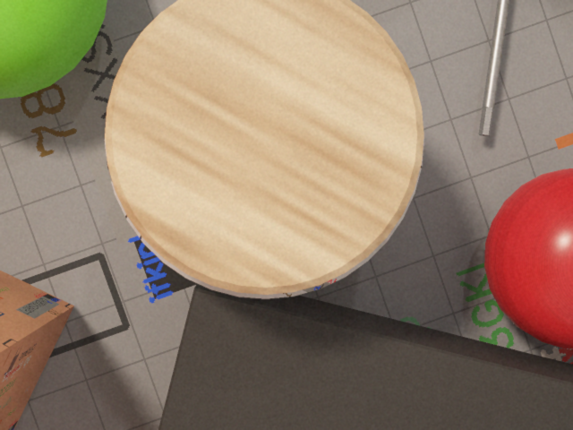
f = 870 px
> I need to know: is the jar @ (x=264, y=141) nearer the camera than point (x=550, y=401) is? Write 1 for yes and 0 for no.
1
> Is point (x=567, y=280) nearer to the camera than point (x=313, y=236), or the other way round?
point (x=313, y=236)
> depth from camera for point (x=528, y=122)
31.5 centimetres
> Please estimate how far point (x=407, y=234) lies from the jar @ (x=264, y=141).
12.0 centimetres
